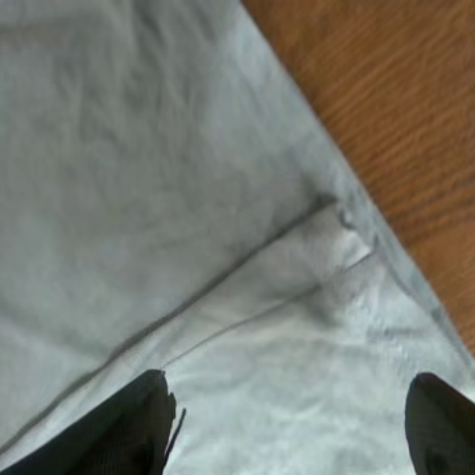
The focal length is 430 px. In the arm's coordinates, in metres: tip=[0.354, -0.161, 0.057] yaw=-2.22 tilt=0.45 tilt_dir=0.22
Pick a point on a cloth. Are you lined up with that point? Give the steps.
Cloth: pixel (102, 151)
Going straight down, the gripper lands at: (351, 307)
Gap right in the image ~ -0.111 m
Gap up in the image ~ 0.057 m
Image right, in the arm's axes = (cos(yaw), sin(yaw)) = (cos(-2.22), sin(-2.22)) = (-0.605, -0.797)
Image up, in the arm's axes = (-sin(yaw), cos(yaw)) = (0.797, -0.605)
Move = gap right * image right + gap up * image up = -0.111 * (-0.605, -0.797) + 0.057 * (0.797, -0.605) = (0.113, 0.054) m
Target = tip + move = (0.354, -0.161) + (0.113, 0.054) = (0.467, -0.107) m
Length of the move = sqrt(0.113**2 + 0.054**2) = 0.125 m
Lined up (within 0.02 m)? 0.125 >= 0.02, so no
